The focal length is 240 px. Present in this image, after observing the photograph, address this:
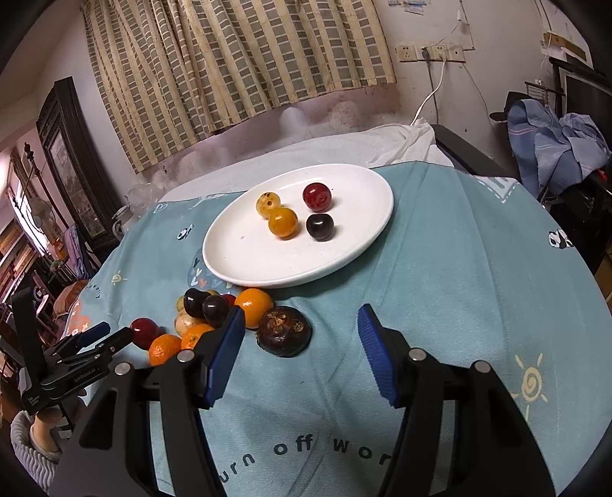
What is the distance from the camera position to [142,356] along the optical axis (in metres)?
0.225

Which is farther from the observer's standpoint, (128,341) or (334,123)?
(334,123)

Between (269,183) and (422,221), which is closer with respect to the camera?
(422,221)

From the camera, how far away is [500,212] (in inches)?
8.33

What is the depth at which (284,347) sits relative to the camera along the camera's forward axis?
17.8 cm

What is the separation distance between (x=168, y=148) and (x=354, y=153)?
1079mm

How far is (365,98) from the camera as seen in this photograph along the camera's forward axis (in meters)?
0.860

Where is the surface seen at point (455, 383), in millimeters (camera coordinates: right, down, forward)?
(52, 46, 58)

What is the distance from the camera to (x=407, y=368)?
0.228 feet

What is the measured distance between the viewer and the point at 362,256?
0.237 meters

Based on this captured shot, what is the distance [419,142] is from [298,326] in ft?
1.297

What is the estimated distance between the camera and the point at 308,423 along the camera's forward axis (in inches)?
5.23

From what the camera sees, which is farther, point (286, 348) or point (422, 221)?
point (422, 221)

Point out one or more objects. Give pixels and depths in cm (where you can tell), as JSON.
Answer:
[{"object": "dark brown wrinkled fruit", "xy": [284, 332], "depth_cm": 18.3}, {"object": "orange fruit", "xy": [283, 223], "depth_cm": 28.3}, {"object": "black fruit", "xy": [320, 226], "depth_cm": 26.4}, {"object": "spotted yellow fruit", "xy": [268, 203]}, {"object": "red fruit", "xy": [316, 196], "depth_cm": 30.5}]

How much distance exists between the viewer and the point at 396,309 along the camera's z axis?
0.176m

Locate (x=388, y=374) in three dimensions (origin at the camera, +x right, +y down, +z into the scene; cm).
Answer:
(3.0, 4.4, 7.1)

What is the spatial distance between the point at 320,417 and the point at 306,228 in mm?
204

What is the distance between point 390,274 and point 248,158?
3.615 ft
